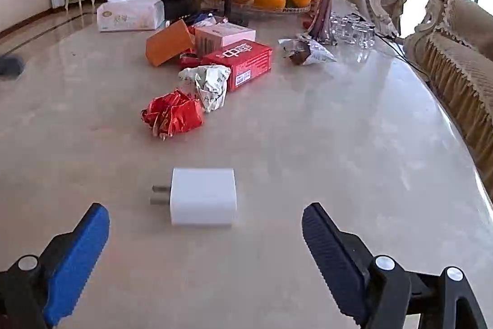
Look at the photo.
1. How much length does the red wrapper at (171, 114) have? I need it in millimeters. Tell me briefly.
54mm, roughly.
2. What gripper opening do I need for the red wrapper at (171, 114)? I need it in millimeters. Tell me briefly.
I'd put it at 38mm.
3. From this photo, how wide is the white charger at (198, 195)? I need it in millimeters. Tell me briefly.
39mm
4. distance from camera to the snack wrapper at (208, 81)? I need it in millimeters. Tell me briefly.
The snack wrapper at (208, 81) sits about 281mm away.
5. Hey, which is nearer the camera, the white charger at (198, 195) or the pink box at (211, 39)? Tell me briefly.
Pretty sure it's the white charger.
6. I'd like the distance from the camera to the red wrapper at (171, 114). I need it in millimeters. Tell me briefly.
Somewhere near 252mm.
